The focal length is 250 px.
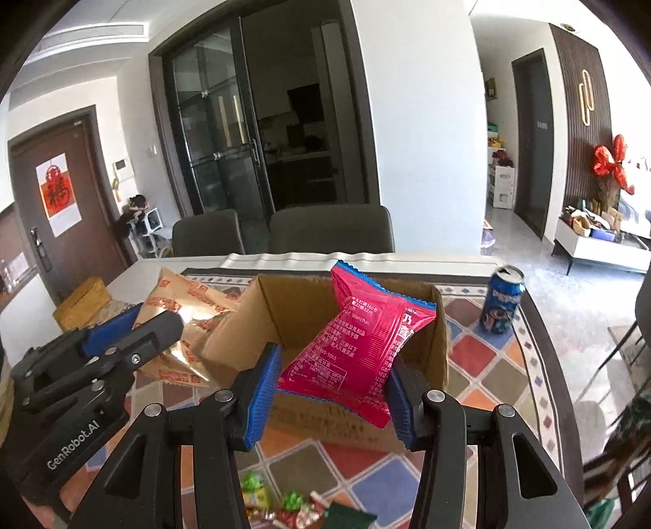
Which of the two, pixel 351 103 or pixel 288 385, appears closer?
pixel 288 385

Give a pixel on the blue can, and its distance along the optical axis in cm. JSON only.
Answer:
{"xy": [501, 303], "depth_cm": 31.7}

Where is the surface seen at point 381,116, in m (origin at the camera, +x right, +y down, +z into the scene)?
(0.258, -0.802, 1.023)

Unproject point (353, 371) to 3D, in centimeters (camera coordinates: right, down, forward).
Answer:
(1.0, 3.5, 9.3)

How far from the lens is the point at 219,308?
158 mm

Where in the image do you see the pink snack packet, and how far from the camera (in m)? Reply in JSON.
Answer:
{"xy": [358, 349], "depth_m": 0.094}

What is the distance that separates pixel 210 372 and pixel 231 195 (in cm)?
171.0

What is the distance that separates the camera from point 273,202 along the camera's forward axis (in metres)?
1.591

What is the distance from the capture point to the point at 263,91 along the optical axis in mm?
1342

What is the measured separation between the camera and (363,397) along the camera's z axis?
93 millimetres

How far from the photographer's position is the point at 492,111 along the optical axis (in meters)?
2.566

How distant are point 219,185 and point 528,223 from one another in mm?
3278

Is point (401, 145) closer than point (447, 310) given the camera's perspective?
No

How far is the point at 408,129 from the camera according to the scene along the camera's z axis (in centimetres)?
102.9

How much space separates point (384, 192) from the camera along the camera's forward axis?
125.4 centimetres

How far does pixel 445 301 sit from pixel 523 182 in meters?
3.175

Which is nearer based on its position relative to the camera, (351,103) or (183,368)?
(183,368)

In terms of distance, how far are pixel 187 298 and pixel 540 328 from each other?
0.518m

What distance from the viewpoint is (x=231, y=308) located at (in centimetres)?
16.5
